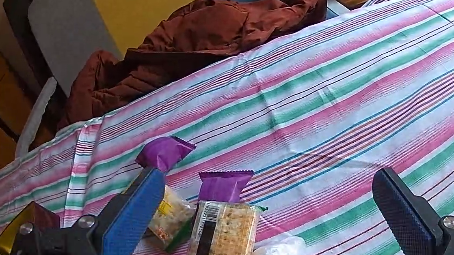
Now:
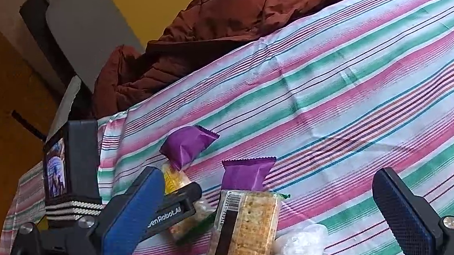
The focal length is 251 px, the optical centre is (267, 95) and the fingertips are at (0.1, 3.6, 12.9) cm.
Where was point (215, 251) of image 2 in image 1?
out of view
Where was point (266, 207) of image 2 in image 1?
[244, 219]
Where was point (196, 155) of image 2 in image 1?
[172, 166]
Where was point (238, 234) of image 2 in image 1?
[216, 245]
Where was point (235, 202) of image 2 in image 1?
[214, 213]
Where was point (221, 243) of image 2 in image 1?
[199, 253]
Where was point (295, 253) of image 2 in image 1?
out of view
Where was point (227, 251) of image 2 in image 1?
out of view
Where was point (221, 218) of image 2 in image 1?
[199, 228]
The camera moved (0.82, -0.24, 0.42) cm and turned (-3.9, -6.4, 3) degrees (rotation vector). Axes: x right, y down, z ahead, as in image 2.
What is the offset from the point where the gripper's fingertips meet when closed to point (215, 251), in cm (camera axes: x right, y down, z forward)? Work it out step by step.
Match in image 1: out of view, so can't triangulate
Depth ≈ 16.1 cm
Right of the camera ≈ -4.0 cm
Down from the camera ≈ 11.9 cm
Offset = (right, down, depth) - fingertips = (-4.0, 11.9, 16.1) - (0.1, 3.6, 12.9) = (-4.1, 8.3, 3.2) cm
Between the fingers? no
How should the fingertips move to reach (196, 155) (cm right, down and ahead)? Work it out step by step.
Match in image 1: (172, 166)
Lens distortion: too large to triangulate
Depth ≈ 28.1 cm
Right of the camera ≈ -8.4 cm
Down from the camera ≈ 7.1 cm
Offset = (right, down, depth) - fingertips = (-8.4, 7.1, 28.1) - (0.1, 3.6, 12.9) = (-8.5, 3.5, 15.2) cm
Between the fingers? no
